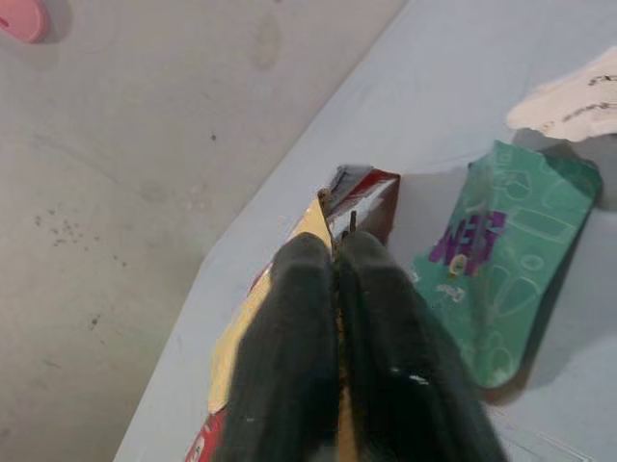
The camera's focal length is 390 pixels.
**Give me the depth of the surface at 599,167.
a. 8 cm b. 13 cm**
b

**Seen from the camera, which is farther off, the surface at 63,188 or the surface at 514,405?
a. the surface at 63,188 b. the surface at 514,405**
a

**The surface at 601,337 — depth?
a. 5 cm b. 1 cm c. 10 cm d. 3 cm**
c

